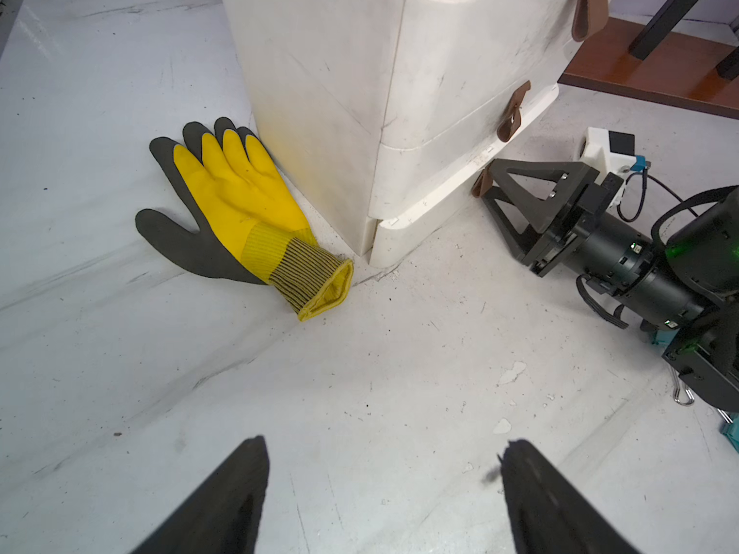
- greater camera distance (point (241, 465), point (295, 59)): point (295, 59)
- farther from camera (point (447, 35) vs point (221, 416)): point (221, 416)
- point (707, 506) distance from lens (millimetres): 279
